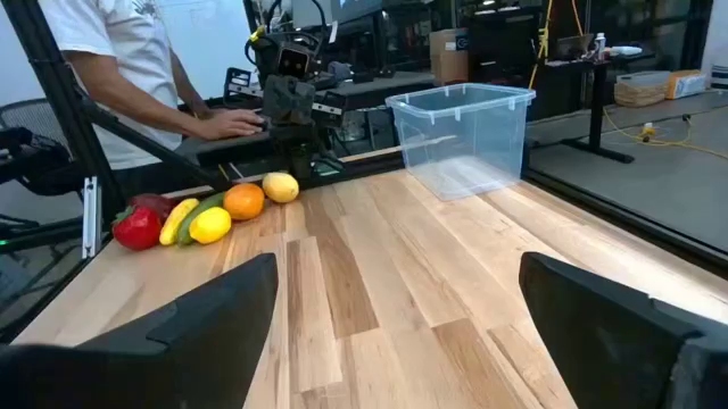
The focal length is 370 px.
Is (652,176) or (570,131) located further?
(570,131)

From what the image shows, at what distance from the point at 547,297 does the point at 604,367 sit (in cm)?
2.1

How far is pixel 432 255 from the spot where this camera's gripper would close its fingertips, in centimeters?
35.9

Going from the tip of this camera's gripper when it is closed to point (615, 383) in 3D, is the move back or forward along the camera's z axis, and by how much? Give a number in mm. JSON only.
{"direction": "back", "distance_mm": 37}

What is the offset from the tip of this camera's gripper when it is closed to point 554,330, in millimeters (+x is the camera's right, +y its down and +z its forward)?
(35, 12, -19)

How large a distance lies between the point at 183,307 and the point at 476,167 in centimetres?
55.6

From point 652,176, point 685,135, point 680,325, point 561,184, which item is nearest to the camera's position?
point 680,325

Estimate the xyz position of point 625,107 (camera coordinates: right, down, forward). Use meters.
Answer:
(2.722, -1.053, 3.931)

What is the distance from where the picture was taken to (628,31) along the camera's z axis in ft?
11.338

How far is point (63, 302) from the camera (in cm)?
47.9

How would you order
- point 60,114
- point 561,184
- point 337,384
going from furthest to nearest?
point 60,114 → point 561,184 → point 337,384

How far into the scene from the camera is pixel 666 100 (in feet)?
12.769

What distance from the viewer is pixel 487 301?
14.37 inches

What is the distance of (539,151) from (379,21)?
2.678m

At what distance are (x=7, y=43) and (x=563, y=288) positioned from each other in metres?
3.560

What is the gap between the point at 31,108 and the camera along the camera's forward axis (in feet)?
7.819

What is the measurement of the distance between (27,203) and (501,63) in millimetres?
3242

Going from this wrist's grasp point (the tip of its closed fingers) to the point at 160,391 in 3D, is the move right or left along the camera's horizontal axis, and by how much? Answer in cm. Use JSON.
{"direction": "left", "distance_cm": 4.3}

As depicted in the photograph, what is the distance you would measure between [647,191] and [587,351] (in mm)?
2840

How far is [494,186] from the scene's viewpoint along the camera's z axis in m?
0.611

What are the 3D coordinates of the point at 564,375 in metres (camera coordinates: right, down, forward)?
(0.046, 0.041, 0.088)

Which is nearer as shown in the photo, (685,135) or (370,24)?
(370,24)

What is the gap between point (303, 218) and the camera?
0.621 meters

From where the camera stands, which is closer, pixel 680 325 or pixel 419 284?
pixel 680 325

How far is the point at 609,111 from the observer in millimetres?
3919

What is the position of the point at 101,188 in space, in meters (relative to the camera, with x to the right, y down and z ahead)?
(-0.491, -0.031, 0.665)

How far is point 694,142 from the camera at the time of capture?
2955mm
